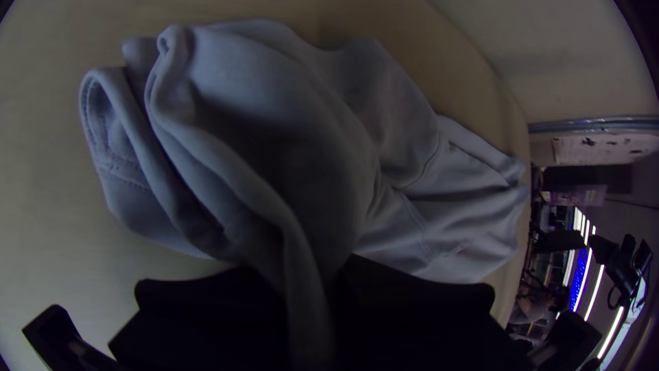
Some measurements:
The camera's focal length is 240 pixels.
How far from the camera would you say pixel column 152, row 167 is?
84 mm.
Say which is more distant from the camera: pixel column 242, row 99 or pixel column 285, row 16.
Pixel column 285, row 16.
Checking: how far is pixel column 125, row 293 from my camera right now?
81 mm.
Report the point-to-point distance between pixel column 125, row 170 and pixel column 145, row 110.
29 mm.
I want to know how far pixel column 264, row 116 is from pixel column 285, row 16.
85 mm.
